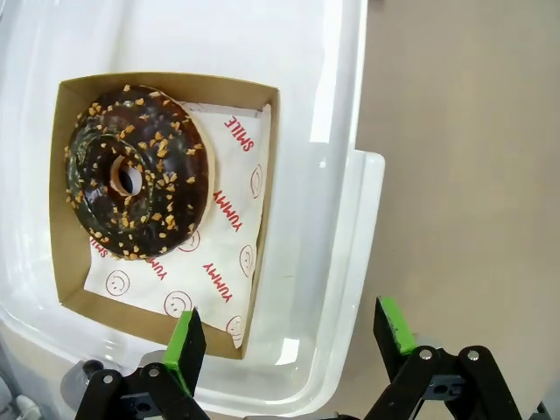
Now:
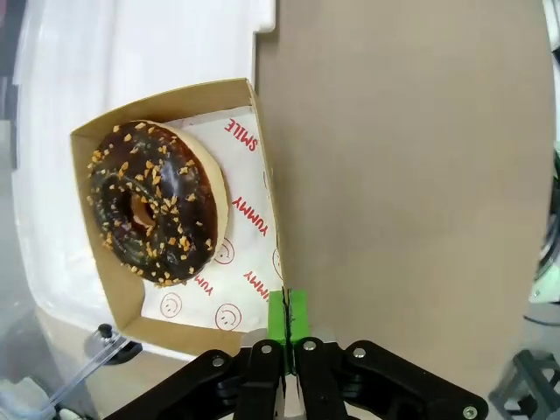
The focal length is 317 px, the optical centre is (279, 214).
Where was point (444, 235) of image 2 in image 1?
[534, 262]
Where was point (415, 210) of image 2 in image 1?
[516, 232]
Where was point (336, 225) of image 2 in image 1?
[436, 244]
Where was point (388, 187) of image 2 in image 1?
[497, 203]
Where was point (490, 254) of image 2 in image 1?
out of view
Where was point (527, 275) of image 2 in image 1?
out of view
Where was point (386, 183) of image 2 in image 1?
[495, 197]
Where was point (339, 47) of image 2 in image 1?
[462, 24]
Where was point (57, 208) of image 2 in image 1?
[28, 186]
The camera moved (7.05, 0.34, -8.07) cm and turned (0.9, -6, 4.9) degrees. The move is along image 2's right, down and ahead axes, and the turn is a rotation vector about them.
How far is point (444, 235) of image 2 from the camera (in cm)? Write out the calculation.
Same point in image 1: (534, 262)
Lens distortion: too large to triangulate
Estimated depth ≈ 23.5 cm
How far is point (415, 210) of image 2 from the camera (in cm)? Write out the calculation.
Same point in image 1: (516, 232)
Lens distortion: too large to triangulate
Estimated depth ≈ 23.5 cm
